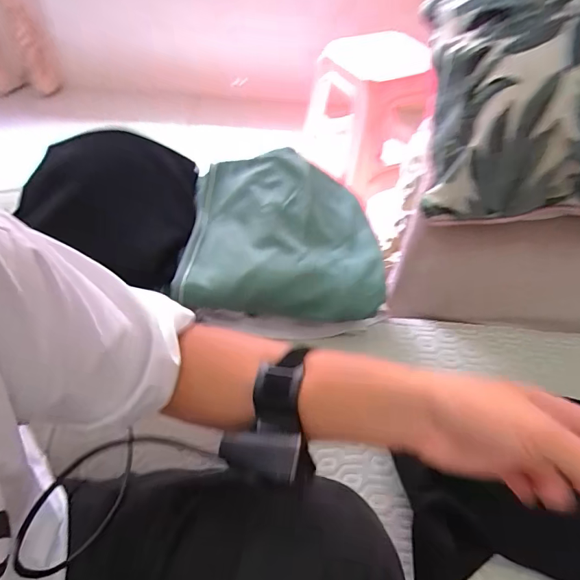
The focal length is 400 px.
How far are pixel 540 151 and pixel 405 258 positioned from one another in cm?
23.8

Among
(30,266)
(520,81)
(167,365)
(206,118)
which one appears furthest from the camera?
(206,118)

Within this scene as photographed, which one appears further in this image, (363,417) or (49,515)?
(49,515)

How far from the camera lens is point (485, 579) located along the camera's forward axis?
437mm

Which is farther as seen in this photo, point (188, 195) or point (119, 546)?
point (188, 195)

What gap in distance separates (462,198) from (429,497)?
0.374 m

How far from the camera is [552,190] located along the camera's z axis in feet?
1.741

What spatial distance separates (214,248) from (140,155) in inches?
8.01

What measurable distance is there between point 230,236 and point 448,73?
0.381 meters

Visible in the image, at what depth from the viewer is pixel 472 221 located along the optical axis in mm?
578

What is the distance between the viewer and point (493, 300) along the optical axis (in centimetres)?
66.9

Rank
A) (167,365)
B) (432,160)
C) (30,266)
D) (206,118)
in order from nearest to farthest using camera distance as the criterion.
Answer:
(30,266), (167,365), (432,160), (206,118)

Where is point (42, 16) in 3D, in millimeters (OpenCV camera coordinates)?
(-1057, -1166, 1720)

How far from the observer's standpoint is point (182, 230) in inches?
23.27

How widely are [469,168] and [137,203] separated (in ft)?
1.540

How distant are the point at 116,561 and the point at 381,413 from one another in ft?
0.914

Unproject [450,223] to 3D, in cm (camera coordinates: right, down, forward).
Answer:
(23.3, -9.7, 58.6)

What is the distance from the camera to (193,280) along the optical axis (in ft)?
1.804

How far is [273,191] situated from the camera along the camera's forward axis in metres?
0.615

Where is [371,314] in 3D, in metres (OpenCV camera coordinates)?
(0.118, 0.035, 0.579)

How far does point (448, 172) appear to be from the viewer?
1.857 ft

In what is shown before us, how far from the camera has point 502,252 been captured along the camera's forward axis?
61.0 cm
